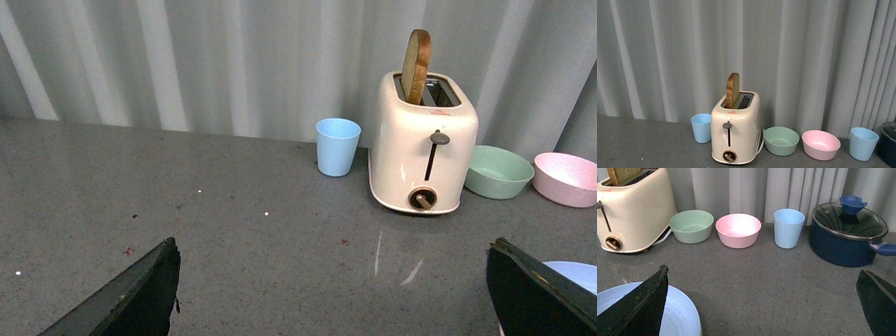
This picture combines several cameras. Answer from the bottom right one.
For the jaws to reach the light blue plate seen at <682, 325>, they need to travel 0.104m to the left, 0.252m down and 0.158m forward.
The left-right offset of the dark blue lidded pot seen at <849, 233> with respect to the end effector is 0.221m to the right.
